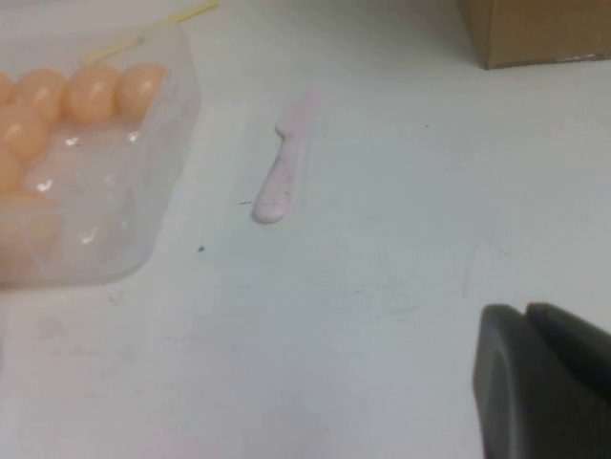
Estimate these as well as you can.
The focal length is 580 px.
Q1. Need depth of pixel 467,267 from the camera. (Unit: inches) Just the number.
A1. 12.0

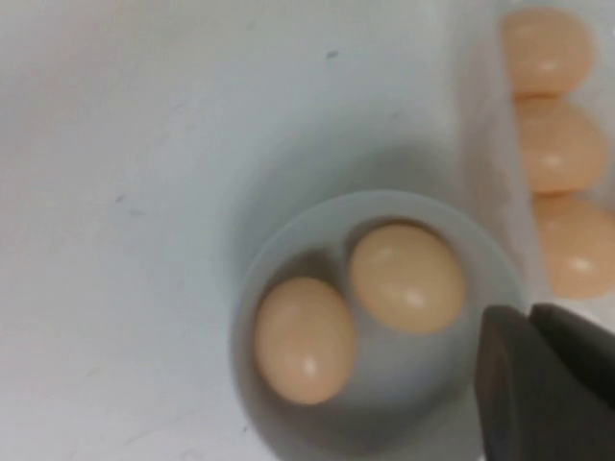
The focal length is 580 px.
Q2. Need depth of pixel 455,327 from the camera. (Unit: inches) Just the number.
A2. 11.1

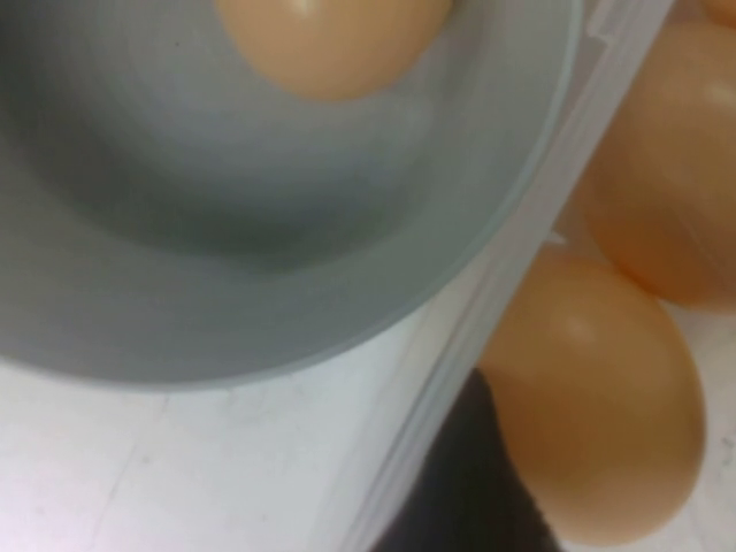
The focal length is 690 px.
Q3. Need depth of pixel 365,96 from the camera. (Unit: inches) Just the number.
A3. 6.0

